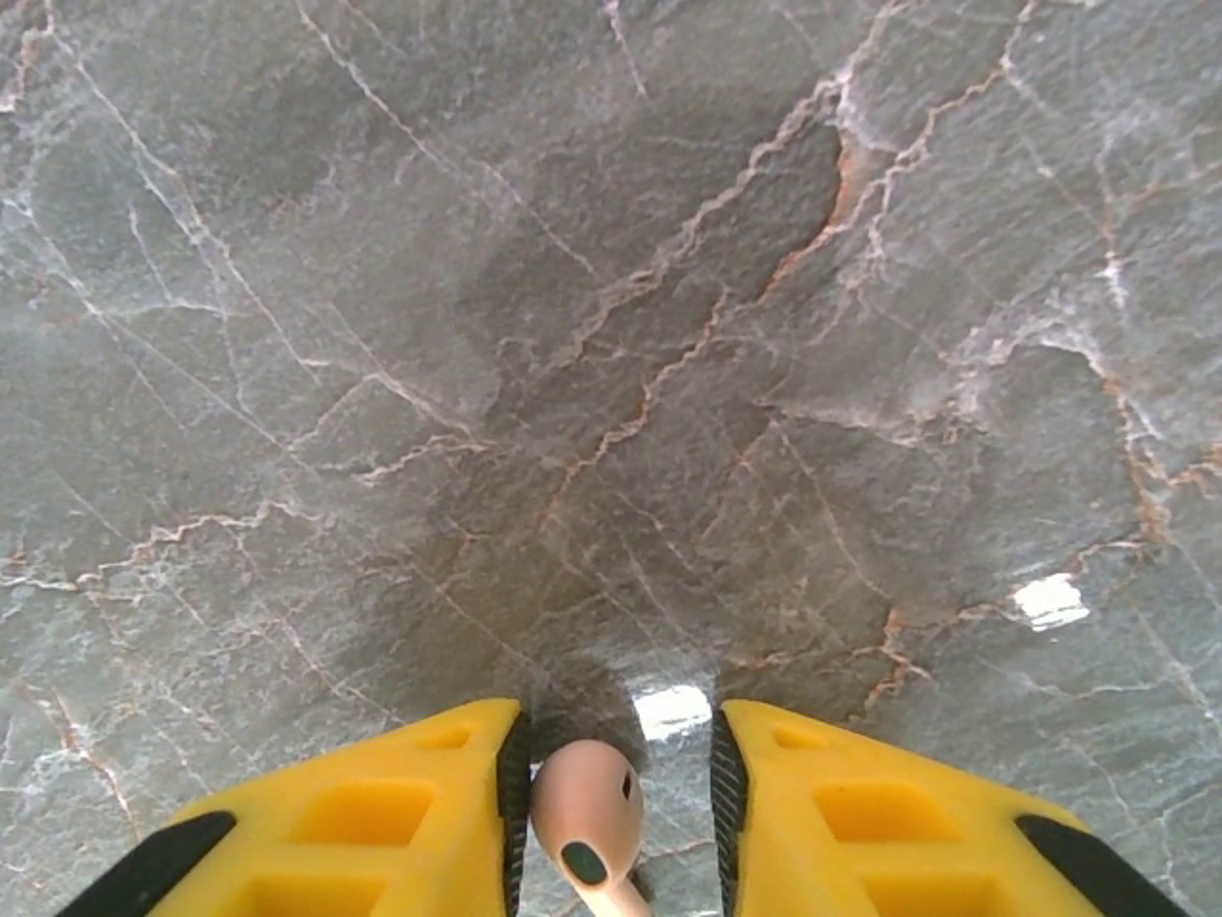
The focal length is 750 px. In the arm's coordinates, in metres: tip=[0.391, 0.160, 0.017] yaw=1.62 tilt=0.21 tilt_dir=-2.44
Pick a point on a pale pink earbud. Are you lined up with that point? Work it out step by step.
Pale pink earbud: at (587, 801)
Spot straight below the gripper: (621, 733)
Gap right in the picture ~ -0.003 m
Gap up in the picture ~ -0.001 m
Picture right, in the arm's axes = (cos(yaw), sin(yaw)) = (cos(1.62), sin(1.62)) = (-0.049, 0.999)
Picture up, in the arm's axes = (-sin(yaw), cos(yaw)) = (-0.999, -0.049)
Move = gap right * picture right + gap up * picture up = -0.003 * (-0.049, 0.999) + (-0.001) * (-0.999, -0.049) = (0.001, -0.003) m
Target = tip + move = (0.391, 0.160) + (0.001, -0.003) = (0.392, 0.157) m
Distance to move = sqrt(0.001**2 + (-0.003)**2) = 0.003 m
Lined up (within 0.02 m)? 0.003 < 0.02, so yes
